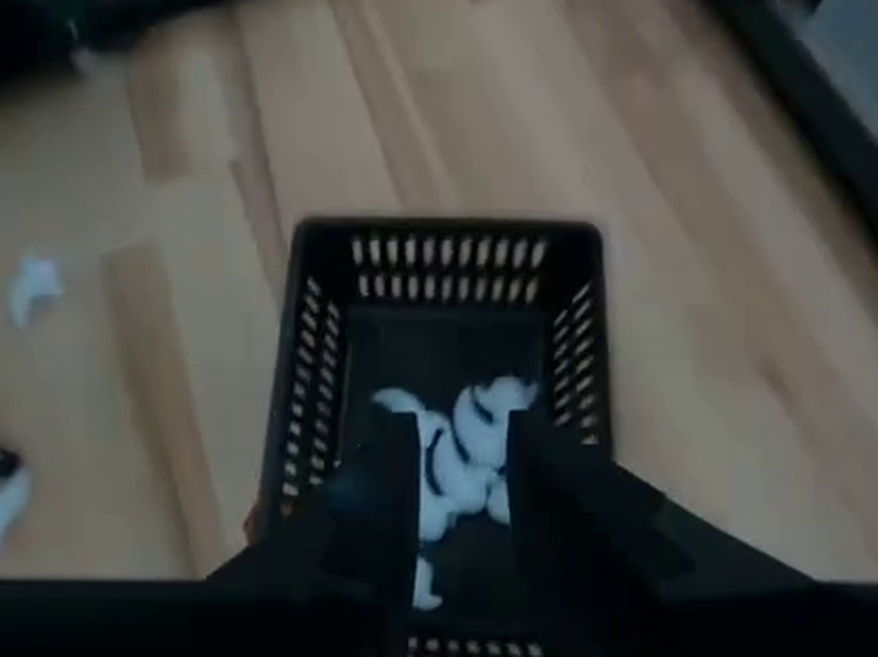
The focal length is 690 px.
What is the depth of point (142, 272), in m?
0.316
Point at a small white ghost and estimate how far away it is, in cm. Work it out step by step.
Position in the image: (38, 285)
Endpoints: (19, 328), (48, 262)
Size in pixels = √((48 - 19)² + (328 - 262)²) = 72 px
Real size ≈ 3.2 cm
Distance from the camera = focal length × real size / size in pixels = 690 × 3.2 / 72 = 30.7 cm
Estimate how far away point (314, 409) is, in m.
0.252
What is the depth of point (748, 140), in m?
0.319
